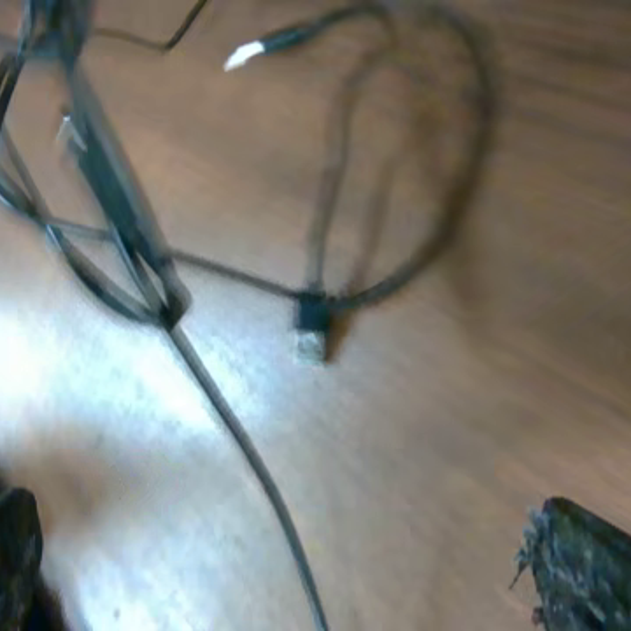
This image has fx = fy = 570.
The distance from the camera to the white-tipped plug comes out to 29 cm.
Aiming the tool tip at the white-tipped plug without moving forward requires 2 cm left and 7 cm up.
